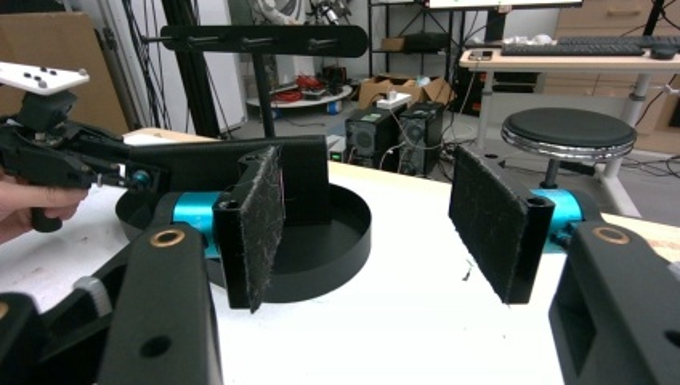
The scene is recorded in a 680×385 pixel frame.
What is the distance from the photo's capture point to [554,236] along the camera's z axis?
0.083m

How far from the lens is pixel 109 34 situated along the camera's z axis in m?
1.747

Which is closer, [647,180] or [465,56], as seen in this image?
[465,56]

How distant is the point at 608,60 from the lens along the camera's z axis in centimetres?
110.9

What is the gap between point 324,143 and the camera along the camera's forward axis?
0.355 meters

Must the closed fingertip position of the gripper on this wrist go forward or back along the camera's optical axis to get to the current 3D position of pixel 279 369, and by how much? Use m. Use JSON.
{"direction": "forward", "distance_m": 0.113}

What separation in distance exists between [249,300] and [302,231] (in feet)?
0.918

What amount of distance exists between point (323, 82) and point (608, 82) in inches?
82.46

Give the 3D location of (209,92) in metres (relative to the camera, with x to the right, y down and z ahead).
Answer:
(-0.538, -0.411, 1.432)

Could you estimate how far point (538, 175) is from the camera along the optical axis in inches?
71.16

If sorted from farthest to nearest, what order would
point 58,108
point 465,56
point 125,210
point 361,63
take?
point 361,63, point 465,56, point 125,210, point 58,108

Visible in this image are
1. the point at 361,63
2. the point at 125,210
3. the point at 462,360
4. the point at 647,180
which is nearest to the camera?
the point at 462,360

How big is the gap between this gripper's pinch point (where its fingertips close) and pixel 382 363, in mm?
155

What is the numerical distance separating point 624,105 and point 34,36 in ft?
8.316

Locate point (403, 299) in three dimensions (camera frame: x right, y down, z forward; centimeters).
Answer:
(5.0, 8.4, 27.4)

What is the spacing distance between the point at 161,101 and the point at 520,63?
1299mm

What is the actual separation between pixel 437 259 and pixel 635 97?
1.613 m

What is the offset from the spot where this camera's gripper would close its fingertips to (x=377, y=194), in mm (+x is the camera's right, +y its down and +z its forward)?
(37, -3, 311)

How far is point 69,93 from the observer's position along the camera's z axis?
12.59 inches

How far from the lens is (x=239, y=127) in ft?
8.479

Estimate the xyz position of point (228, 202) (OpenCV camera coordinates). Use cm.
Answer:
(-2.5, 0.3, 7.9)

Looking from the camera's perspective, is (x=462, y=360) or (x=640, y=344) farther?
(x=462, y=360)

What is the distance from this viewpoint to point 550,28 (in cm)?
236.2

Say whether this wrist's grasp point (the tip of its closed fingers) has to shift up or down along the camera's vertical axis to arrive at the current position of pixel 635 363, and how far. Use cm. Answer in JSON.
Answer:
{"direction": "down", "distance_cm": 1.7}

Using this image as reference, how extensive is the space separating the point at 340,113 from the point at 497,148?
1383 mm

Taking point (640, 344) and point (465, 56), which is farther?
point (465, 56)

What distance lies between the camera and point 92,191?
478 millimetres
